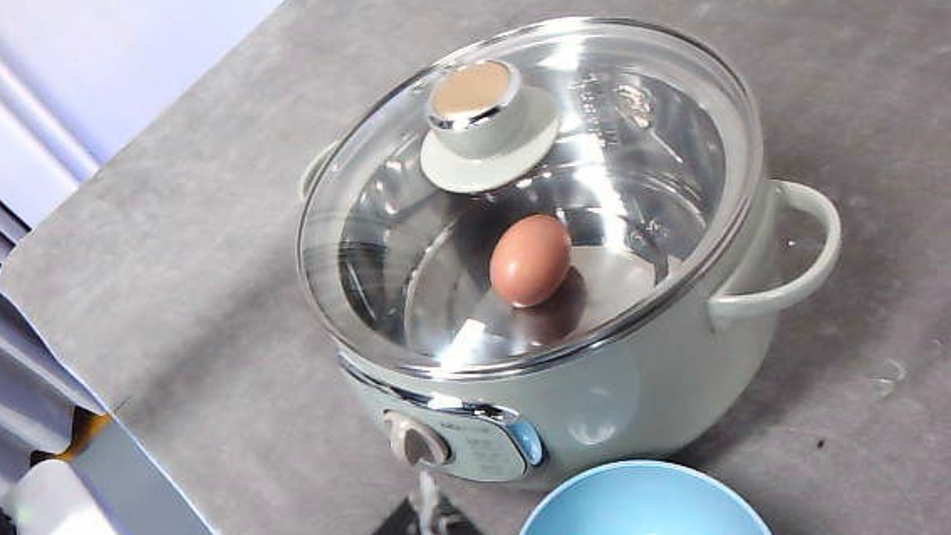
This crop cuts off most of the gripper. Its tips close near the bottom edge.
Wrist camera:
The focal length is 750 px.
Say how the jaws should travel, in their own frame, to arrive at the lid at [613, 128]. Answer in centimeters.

Shift 10.7cm to the right, 4.3cm up and 34.1cm forward.

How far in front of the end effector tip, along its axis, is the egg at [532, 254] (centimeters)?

29.7cm.

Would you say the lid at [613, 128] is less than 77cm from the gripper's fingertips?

Yes.

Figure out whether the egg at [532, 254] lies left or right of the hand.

I'd say right.

